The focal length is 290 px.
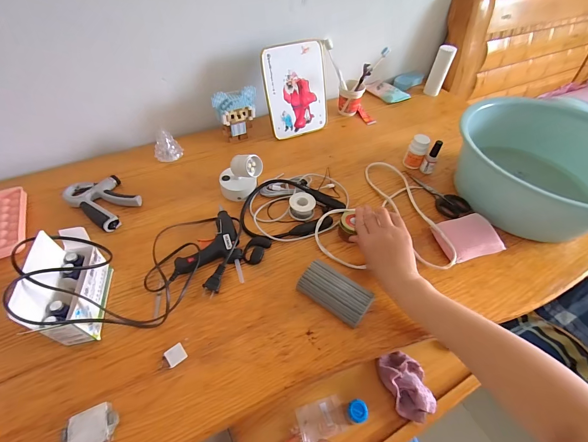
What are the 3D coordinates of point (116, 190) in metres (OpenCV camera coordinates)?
(-0.357, -0.061, 0.584)

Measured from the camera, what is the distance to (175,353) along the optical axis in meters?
0.399

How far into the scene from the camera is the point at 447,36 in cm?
90.8

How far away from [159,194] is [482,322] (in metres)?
0.587

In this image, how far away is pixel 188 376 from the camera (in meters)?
0.386

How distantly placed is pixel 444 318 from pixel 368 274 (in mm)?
134

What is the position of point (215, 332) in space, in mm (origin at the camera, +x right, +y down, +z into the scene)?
(-115, 162, 426)

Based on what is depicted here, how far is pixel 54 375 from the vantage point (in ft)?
1.253

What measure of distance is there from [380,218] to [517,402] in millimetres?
275

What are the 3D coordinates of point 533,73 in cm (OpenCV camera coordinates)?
(92.2, -56.7, 112.0)

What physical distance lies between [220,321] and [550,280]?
558mm

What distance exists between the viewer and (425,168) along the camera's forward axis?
660 millimetres

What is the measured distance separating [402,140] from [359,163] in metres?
0.155

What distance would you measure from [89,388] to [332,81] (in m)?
0.806

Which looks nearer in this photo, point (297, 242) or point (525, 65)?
point (297, 242)

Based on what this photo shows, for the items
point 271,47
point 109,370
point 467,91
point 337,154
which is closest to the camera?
point 109,370

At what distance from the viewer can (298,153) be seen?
2.374ft

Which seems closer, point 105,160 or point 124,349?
point 124,349

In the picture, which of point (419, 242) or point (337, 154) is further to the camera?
point (337, 154)

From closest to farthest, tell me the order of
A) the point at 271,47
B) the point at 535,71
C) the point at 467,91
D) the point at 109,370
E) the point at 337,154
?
the point at 109,370 → the point at 271,47 → the point at 337,154 → the point at 467,91 → the point at 535,71

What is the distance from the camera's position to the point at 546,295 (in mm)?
485

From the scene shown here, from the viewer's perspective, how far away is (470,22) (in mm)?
839

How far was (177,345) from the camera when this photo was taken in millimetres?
407
